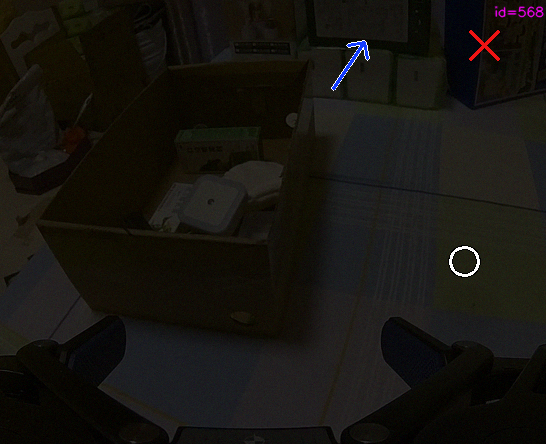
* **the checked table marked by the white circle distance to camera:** 40cm
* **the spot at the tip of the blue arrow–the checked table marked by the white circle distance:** 39cm
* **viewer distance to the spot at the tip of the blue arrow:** 58cm
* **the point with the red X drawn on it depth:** 53cm
